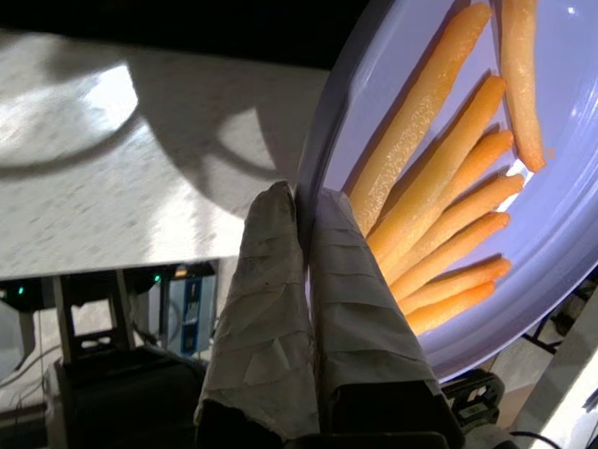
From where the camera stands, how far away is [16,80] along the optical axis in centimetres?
15.4

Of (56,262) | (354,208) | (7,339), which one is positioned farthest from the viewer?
(7,339)

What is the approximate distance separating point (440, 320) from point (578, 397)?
57.2 cm

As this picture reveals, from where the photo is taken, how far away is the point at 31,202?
17.7 cm

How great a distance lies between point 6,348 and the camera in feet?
2.778

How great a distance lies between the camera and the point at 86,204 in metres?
0.189

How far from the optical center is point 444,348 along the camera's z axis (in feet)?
0.739

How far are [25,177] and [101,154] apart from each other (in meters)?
0.030

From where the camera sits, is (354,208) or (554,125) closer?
(354,208)

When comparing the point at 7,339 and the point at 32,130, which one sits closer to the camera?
the point at 32,130

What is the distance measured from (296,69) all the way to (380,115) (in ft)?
0.253

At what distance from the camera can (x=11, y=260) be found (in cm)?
18.3

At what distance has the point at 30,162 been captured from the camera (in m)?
0.170

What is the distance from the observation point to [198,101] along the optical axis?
0.193 m

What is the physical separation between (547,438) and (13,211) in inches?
28.44

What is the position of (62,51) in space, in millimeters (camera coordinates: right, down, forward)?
(-82, -60, 157)

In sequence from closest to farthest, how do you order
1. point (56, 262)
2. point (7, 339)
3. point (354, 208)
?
point (354, 208) → point (56, 262) → point (7, 339)

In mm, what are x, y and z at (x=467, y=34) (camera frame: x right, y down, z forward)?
(50, -56, 145)

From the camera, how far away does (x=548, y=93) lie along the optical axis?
0.198 m

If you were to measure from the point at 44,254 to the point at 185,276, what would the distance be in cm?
73.2

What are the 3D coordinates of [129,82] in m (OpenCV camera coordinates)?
(-0.065, -0.054, 0.175)

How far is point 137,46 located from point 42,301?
0.885m

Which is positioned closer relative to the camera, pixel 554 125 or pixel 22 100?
pixel 22 100
